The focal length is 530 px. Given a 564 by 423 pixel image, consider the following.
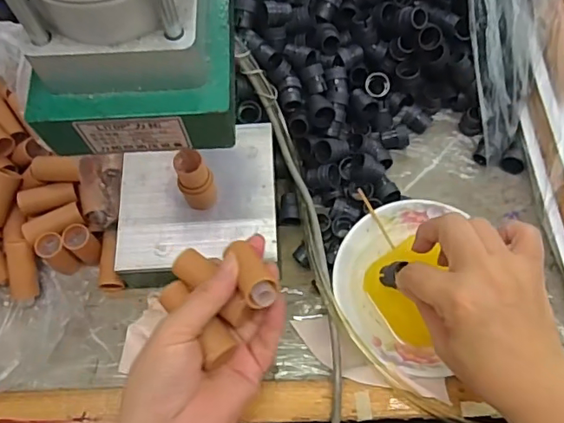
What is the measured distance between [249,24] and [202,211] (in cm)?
16.7

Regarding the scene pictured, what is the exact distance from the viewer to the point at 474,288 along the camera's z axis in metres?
0.312

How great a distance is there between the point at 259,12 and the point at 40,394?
347mm

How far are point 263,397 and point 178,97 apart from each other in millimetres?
236

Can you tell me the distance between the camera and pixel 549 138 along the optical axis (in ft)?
1.444

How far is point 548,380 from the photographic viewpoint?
295mm

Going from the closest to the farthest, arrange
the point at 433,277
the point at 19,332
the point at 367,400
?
the point at 433,277
the point at 367,400
the point at 19,332

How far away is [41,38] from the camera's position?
0.708 feet

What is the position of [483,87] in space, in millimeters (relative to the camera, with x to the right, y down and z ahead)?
(169, -103, 439)

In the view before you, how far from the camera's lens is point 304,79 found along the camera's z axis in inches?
17.33

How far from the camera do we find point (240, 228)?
0.400m

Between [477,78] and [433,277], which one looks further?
[477,78]

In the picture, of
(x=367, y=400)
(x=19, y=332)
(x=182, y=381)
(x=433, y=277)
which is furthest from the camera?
(x=19, y=332)

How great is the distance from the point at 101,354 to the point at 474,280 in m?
0.287

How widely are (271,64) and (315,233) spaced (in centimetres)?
14.6

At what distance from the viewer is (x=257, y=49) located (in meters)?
0.433

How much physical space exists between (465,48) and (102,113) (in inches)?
13.13

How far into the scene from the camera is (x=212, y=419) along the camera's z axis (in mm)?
294

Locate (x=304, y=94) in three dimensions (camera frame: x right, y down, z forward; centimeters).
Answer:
(1.9, -10.0, 44.7)

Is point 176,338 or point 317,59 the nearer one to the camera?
point 176,338

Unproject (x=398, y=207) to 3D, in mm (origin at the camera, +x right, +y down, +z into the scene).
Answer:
(95, -3, 426)

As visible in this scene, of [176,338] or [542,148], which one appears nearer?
[176,338]

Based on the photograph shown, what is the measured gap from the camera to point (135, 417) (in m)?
0.283
